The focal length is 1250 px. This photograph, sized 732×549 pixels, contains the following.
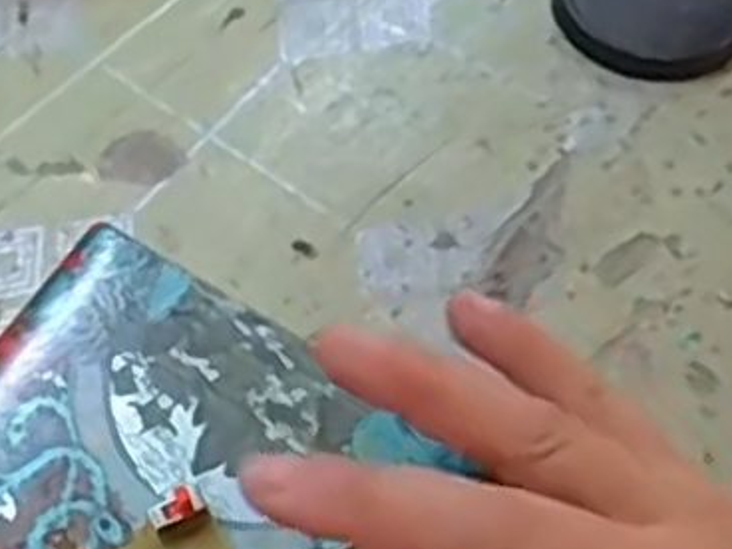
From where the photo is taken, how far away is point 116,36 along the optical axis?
17.88 inches

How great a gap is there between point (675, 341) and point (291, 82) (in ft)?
0.508

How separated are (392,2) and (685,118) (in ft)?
0.360

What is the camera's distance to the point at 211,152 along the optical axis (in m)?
0.431

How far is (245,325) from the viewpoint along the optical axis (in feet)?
0.970

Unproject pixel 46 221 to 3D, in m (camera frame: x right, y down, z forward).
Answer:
(-0.108, -0.018, 0.411)

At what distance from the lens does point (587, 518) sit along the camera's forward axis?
0.238 m

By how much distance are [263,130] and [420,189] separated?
0.058 m

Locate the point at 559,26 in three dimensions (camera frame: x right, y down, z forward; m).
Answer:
(0.067, -0.088, 0.463)

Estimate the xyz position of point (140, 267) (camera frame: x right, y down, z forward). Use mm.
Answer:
(-55, -2, 300)

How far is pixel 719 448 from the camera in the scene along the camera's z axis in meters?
0.391

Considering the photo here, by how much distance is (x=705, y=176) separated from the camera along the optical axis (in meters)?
0.440

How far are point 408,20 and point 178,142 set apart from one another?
0.322 feet

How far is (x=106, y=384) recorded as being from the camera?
0.285 metres

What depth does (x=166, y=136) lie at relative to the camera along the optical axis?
1.421 feet

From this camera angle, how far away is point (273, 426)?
28.3 centimetres
